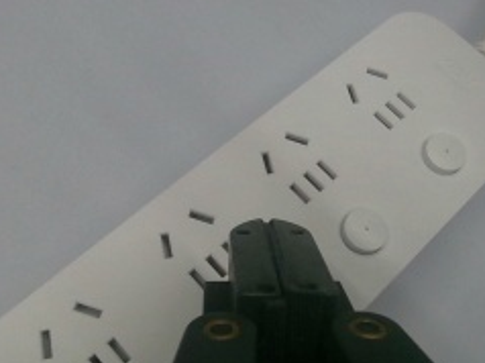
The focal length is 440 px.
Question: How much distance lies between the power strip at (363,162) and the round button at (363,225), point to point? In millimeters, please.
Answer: 22

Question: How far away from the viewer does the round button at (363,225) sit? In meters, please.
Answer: 0.135

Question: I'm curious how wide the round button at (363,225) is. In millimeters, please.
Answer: 14

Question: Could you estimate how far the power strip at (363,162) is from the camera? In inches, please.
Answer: 5.6

